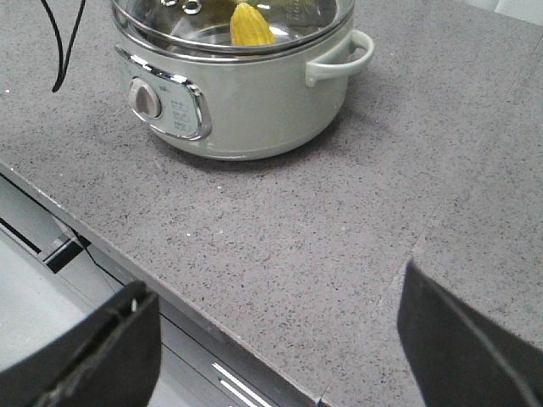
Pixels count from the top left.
how far away is the pot handle from the gripper's fingertips in x, y and z? use cm and camera axes x forward, y left, z up, measuring from the fingertips.
[24.1, -4.0, 13.8]
Assuming the axes x forward, y left, z up, what is the location of the corn in cm relative to the camera?
[45.2, 2.0, 17.9]
